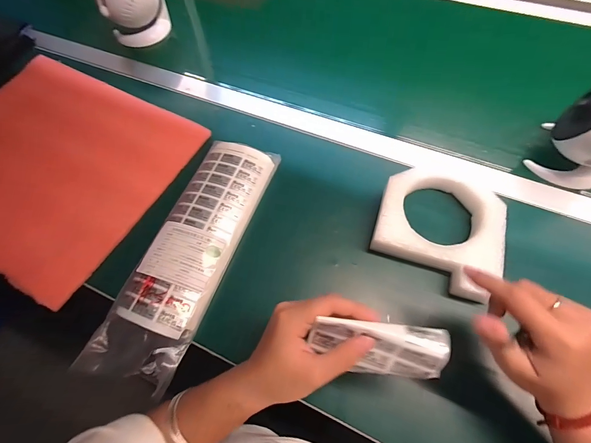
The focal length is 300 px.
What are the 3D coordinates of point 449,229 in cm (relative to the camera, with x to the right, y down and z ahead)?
(20.7, 1.1, 40.7)

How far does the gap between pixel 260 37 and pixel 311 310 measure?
2.941ft

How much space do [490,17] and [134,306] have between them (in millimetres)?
863

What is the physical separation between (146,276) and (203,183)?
14.5 cm

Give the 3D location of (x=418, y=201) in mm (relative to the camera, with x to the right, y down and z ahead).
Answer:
(171, -28, 420)

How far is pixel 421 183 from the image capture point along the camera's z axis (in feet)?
1.322

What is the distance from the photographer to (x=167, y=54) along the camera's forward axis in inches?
41.68

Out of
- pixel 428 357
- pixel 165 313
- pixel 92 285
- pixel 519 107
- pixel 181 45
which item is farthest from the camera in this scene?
pixel 181 45

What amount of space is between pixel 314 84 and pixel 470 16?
0.380 m

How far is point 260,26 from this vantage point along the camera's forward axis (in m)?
0.868

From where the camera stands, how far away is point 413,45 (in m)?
0.714

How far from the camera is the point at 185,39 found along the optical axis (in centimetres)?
107.0

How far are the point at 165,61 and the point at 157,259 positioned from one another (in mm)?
958

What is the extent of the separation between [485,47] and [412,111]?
0.642 feet

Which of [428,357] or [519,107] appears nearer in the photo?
[428,357]

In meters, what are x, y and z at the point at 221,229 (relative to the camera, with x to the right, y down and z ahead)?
(-0.099, 0.011, 0.406)

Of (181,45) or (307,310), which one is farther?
(181,45)

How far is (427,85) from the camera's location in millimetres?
757

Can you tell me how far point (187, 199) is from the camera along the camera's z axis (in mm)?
423

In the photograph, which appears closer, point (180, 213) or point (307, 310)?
point (307, 310)

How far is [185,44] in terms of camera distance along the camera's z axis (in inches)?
42.43

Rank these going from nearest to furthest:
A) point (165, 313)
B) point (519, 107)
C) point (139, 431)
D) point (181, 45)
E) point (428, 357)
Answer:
1. point (428, 357)
2. point (139, 431)
3. point (165, 313)
4. point (519, 107)
5. point (181, 45)

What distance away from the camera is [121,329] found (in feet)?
1.215
